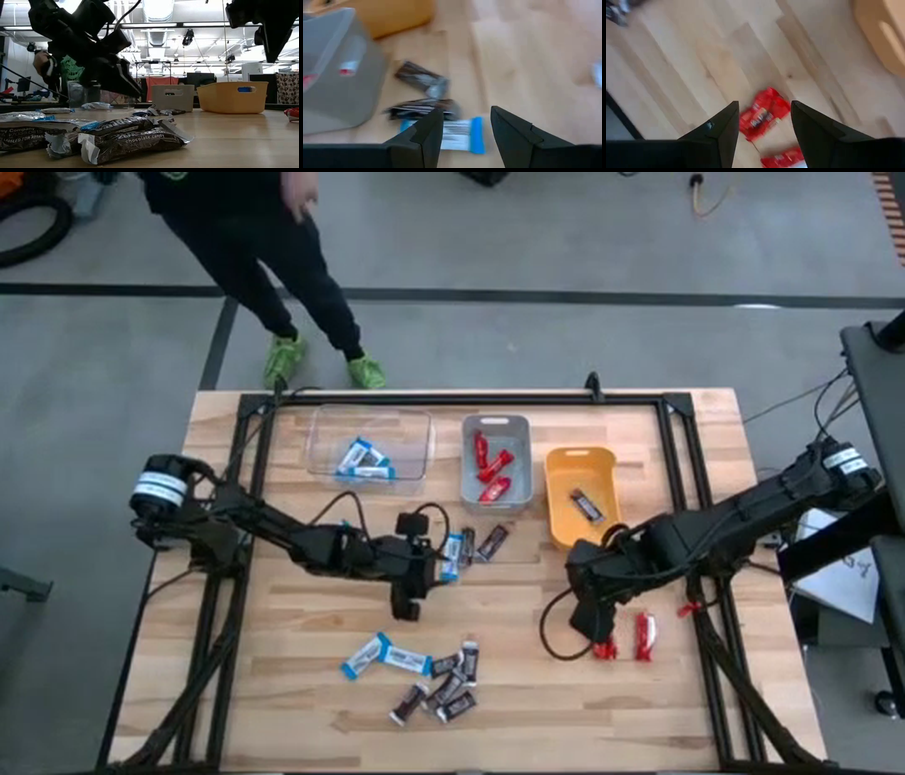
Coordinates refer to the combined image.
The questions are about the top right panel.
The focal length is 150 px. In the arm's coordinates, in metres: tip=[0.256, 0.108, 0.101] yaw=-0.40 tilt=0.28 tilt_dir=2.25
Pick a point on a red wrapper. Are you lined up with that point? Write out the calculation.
Red wrapper: at (762, 114)
Where the gripper would land: (781, 79)
Error right in the image ~ -0.022 m
Error up in the image ~ -0.047 m
Image right, in the arm's axes = (cos(yaw), sin(yaw)) = (cos(-0.40), sin(-0.40)) = (0.921, -0.389)
Image up, in the arm's axes = (-sin(yaw), cos(yaw)) = (0.389, 0.921)
Move = error right * image right + error up * image up = -0.022 * (0.921, -0.389) + (-0.047) * (0.389, 0.921) = (-0.039, -0.035) m
New position = tip + move = (0.256, 0.108) + (-0.039, -0.035) = (0.217, 0.073) m
Length of the move = sqrt((-0.039)**2 + (-0.035)**2) = 0.052 m
Lined up (within 0.02 m)? 0.052 >= 0.02, so no
